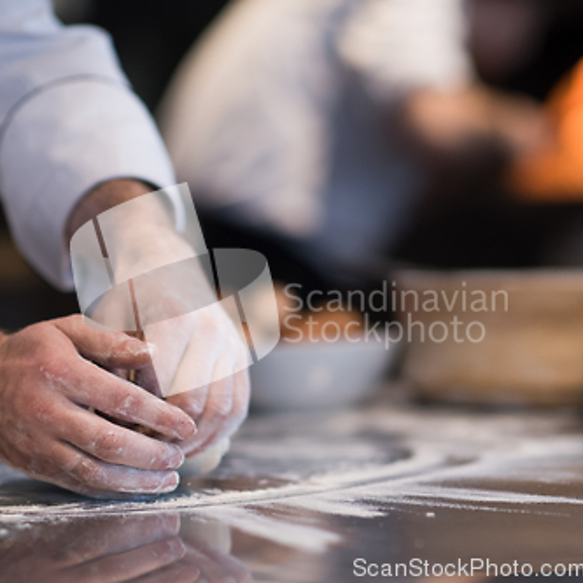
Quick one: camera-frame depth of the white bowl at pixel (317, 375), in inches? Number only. 43.1
